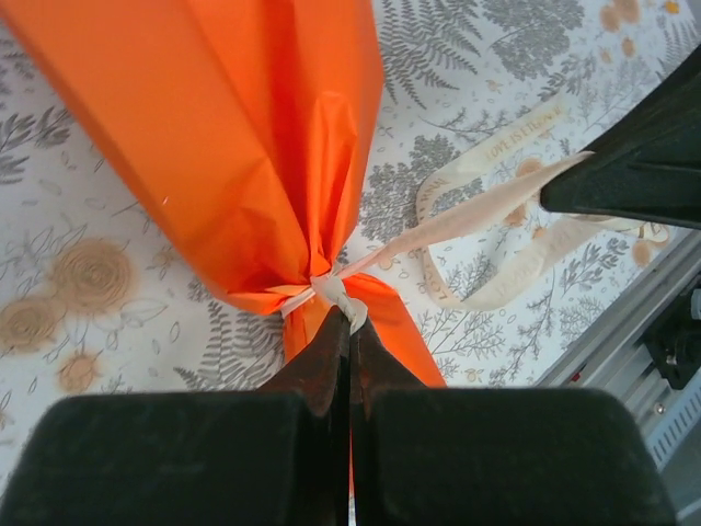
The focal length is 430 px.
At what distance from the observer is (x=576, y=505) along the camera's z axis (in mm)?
28

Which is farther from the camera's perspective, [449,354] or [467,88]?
[467,88]

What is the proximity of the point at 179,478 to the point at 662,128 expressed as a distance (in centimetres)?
19.6

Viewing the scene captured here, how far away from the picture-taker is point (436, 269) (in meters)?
0.346

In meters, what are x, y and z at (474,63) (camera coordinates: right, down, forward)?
(0.117, -0.183, 0.389)

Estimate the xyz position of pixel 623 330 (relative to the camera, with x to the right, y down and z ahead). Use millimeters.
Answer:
(277, 66, 424)

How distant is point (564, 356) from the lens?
38.8 centimetres

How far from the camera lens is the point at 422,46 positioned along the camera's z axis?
368 millimetres

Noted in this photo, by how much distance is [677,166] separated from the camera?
0.551 ft

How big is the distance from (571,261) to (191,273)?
0.340m

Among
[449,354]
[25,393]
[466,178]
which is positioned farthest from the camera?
[466,178]

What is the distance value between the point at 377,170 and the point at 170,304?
0.590ft

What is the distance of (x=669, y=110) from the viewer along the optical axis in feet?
0.526

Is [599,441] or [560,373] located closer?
[599,441]

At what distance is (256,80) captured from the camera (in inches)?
10.03

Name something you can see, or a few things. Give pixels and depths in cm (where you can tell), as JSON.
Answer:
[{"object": "bright-orange paper", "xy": [220, 132]}, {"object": "cream-white ribbon", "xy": [471, 214], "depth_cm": 18.5}]

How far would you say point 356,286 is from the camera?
283 mm

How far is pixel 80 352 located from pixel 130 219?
0.273 feet
